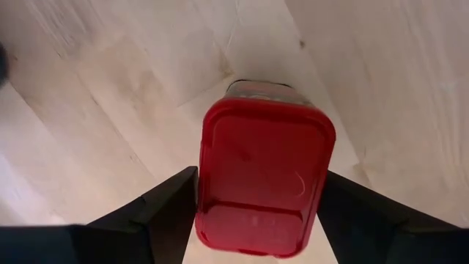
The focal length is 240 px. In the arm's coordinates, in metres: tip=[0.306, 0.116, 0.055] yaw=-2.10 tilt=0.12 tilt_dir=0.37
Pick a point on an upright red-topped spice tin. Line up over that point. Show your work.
Upright red-topped spice tin: at (259, 176)
Going straight down, the gripper lands at: (258, 175)
Gap right in the image ≈ 0.000 m
Gap up in the image ≈ 0.009 m
Image right, in the arm's axes = (cos(yaw), sin(yaw)) = (cos(-2.10), sin(-2.10)) = (-0.505, -0.863)
Image up, in the arm's axes = (-sin(yaw), cos(yaw)) = (0.863, -0.505)
Move = gap right × image right + gap up × image up = 0.000 × (-0.505, -0.863) + 0.009 × (0.863, -0.505) = (0.008, -0.005) m
New position = tip + move = (0.306, 0.116) + (0.008, -0.005) = (0.314, 0.111) m
Distance to move = √(0.008² + (-0.005)²) = 0.009 m
Lined up already (within 0.02 m)? 0.009 < 0.02, so yes
